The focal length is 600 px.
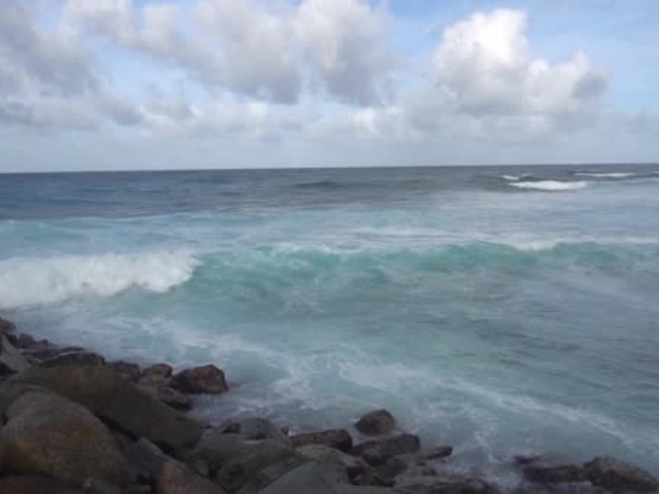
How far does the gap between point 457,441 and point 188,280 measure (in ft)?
29.6

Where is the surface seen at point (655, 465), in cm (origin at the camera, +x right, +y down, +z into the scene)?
(307, 206, 566)

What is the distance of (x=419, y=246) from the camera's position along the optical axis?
16.9 m

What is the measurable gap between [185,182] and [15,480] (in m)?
58.4

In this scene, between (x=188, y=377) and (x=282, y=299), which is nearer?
(x=188, y=377)

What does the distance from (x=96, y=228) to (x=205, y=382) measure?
16.3m

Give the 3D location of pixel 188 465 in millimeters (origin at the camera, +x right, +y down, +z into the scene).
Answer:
(-1088, 1691, 4685)

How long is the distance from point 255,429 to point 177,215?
22.0 metres

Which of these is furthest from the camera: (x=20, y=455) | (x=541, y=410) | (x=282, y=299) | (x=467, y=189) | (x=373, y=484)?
(x=467, y=189)

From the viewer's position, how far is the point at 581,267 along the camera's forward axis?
1434 cm

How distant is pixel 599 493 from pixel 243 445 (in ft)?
10.1

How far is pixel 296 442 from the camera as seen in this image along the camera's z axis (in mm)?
5875

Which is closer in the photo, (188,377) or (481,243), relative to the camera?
(188,377)

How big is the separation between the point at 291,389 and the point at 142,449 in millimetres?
3250

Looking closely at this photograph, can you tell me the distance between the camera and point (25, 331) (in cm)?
1051

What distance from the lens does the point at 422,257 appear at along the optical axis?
51.0ft

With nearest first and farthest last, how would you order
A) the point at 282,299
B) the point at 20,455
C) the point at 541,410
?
the point at 20,455
the point at 541,410
the point at 282,299

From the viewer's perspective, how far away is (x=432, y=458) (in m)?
5.75

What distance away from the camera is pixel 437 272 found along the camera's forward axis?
1437cm

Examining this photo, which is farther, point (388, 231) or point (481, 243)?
point (388, 231)

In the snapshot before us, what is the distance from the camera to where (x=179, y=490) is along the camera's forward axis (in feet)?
13.1

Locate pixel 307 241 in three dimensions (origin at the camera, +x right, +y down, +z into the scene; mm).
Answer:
(-663, -150, 17900)

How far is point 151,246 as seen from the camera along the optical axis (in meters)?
17.6
